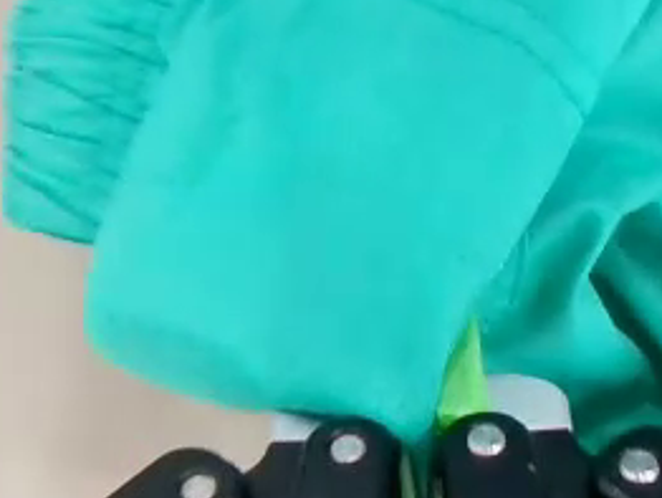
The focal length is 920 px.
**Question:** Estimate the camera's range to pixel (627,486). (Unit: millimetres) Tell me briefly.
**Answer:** In this image, the depth of pixel (627,486) is roughly 102 mm.

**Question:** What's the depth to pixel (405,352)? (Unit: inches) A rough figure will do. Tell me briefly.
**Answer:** The camera is separated from pixel (405,352) by 5 in.

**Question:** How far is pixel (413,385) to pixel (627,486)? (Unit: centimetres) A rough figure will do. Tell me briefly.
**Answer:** Measured in 3D, the distance from pixel (413,385) to pixel (627,486) is 4 cm.

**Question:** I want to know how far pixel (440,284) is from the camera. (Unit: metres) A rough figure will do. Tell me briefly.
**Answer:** The depth of pixel (440,284) is 0.13 m.

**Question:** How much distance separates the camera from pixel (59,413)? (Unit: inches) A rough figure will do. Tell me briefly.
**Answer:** Pixel (59,413) sits 19 in from the camera.

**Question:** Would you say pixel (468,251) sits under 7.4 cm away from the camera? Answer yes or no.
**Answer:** No

